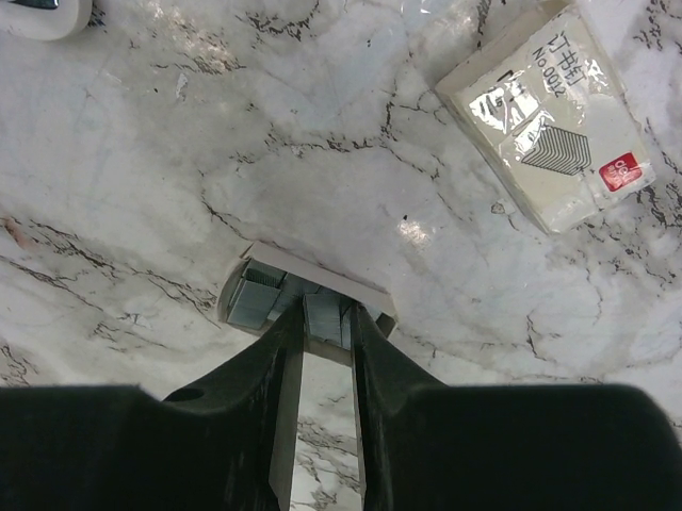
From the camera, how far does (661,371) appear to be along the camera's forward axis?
0.177m

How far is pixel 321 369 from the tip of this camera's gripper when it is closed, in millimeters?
42

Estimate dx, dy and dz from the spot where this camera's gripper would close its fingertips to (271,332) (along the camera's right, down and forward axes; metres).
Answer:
(-0.014, 0.001, -0.035)

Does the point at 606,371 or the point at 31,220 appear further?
the point at 606,371

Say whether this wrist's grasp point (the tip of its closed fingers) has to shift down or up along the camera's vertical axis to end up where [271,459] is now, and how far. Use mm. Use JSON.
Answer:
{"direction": "down", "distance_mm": 24}

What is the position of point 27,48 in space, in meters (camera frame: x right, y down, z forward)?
(-0.083, -0.055, 0.109)

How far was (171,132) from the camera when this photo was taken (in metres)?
0.121

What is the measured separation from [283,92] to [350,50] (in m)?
0.021

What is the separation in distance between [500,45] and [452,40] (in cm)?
1.3

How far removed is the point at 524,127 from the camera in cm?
10.3

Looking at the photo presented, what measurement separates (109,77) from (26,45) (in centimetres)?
2.1

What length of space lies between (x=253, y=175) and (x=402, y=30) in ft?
0.191

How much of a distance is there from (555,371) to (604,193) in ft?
0.313

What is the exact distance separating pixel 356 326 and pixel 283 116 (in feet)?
0.209

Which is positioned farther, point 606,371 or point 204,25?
point 606,371

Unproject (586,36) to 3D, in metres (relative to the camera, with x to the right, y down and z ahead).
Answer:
(0.053, -0.049, 0.091)

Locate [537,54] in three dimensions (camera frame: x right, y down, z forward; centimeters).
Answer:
(4.4, -4.6, 9.3)

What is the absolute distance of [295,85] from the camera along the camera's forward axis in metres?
0.113

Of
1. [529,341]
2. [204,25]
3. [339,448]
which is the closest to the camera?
[204,25]

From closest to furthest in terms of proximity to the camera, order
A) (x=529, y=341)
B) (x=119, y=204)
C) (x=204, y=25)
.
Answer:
(x=204, y=25)
(x=119, y=204)
(x=529, y=341)

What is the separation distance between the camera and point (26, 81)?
0.113 meters

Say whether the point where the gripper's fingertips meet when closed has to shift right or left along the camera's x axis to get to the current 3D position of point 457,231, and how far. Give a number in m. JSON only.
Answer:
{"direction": "right", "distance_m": 0.044}

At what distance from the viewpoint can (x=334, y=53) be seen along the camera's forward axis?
0.109 meters

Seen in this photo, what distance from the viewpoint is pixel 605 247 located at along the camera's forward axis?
0.142 metres

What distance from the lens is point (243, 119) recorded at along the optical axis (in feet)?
0.390

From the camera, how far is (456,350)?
0.172 metres

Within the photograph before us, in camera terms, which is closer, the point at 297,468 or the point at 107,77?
the point at 107,77
